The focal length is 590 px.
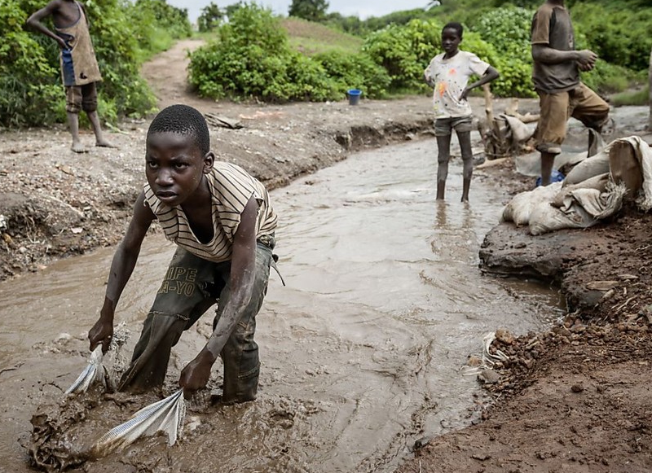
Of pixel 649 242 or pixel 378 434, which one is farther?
pixel 649 242

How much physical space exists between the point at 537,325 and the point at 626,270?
610mm

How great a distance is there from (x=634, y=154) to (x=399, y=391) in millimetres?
2394

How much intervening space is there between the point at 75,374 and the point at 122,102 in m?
6.34

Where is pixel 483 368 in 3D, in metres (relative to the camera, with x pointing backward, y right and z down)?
(-2.97, 0.79, 0.66)

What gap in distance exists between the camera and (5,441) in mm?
2453

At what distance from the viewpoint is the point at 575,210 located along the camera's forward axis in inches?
164

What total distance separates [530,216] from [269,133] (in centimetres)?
509

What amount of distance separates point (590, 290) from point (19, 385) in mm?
3111

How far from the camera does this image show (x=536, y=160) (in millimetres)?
7202

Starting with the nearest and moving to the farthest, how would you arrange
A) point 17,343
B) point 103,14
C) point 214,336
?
1. point 214,336
2. point 17,343
3. point 103,14

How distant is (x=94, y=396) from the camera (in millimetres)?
2563

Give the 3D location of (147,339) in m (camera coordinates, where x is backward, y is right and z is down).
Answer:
(-2.53, -0.76, 0.44)

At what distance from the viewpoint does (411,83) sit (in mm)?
14983

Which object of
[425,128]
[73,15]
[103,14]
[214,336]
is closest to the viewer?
[214,336]

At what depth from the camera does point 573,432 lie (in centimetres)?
202

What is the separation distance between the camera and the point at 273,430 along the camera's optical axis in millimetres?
2560

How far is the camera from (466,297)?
391 centimetres

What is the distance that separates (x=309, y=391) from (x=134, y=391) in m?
0.82

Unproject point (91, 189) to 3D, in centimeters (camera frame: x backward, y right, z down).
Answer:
(-542, -214, -43)

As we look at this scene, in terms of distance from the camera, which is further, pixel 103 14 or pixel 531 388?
pixel 103 14

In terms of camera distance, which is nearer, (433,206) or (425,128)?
(433,206)

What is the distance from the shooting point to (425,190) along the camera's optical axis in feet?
22.4
